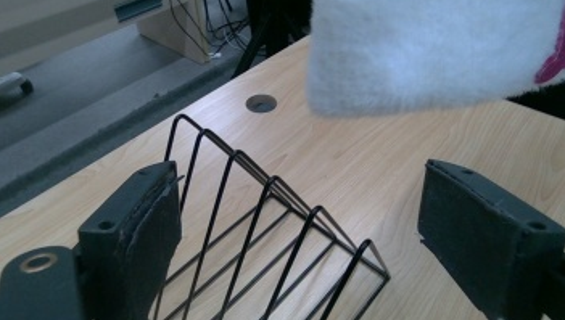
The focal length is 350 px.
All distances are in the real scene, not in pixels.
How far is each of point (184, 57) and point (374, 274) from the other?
1.718m

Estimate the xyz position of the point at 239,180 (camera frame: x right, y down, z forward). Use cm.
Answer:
(-5.5, 2.6, 43.8)

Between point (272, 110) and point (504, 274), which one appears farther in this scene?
point (272, 110)

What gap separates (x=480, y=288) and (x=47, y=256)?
0.089m

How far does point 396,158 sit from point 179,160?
0.288 m

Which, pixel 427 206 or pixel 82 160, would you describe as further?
pixel 82 160

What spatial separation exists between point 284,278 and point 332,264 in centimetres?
5.4

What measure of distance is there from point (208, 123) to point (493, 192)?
1.540ft

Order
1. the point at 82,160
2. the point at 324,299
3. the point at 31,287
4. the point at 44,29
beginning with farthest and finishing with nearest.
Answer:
1. the point at 82,160
2. the point at 44,29
3. the point at 324,299
4. the point at 31,287

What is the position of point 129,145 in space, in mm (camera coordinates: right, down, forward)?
(-217, -21, 482)

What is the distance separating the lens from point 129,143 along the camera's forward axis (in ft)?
1.586

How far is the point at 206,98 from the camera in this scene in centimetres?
56.1

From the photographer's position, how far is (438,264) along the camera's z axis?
0.360 m

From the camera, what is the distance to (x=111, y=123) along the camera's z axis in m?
1.435

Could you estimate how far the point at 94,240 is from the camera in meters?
0.062

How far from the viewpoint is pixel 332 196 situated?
1.383ft

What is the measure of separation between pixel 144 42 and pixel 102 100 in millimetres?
545

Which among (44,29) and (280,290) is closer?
(280,290)

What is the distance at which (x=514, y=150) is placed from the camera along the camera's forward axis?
18.87 inches

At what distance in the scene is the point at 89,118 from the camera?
1.456 meters

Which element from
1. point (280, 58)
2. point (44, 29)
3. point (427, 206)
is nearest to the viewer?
point (427, 206)

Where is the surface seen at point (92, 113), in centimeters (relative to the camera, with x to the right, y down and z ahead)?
(-83.2, -20.4, 147.9)

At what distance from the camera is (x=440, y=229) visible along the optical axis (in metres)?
0.094
